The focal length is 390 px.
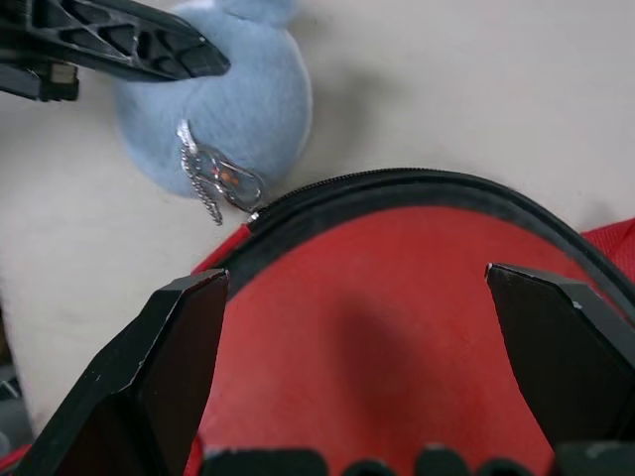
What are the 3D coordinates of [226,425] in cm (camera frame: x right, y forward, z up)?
(-3.0, 13.9, -6.7)

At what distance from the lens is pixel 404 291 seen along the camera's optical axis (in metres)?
0.16

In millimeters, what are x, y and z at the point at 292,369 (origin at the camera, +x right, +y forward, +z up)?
(-7, 146, -49)

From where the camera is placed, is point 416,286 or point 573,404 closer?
point 573,404

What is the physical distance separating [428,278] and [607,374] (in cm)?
9.6

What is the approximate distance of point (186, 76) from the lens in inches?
5.87

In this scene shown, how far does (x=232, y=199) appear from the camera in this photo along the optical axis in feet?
0.52

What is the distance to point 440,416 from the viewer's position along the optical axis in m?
0.14

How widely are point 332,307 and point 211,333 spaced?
0.07 m

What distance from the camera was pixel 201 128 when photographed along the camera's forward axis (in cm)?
14.5

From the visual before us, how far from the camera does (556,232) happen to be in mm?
170

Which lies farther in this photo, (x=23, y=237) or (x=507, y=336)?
(x=23, y=237)

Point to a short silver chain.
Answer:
(201, 192)

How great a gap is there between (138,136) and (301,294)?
0.293ft

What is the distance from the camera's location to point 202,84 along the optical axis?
143 mm

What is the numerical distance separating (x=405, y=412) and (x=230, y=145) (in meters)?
0.12

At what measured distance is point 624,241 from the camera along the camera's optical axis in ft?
0.56
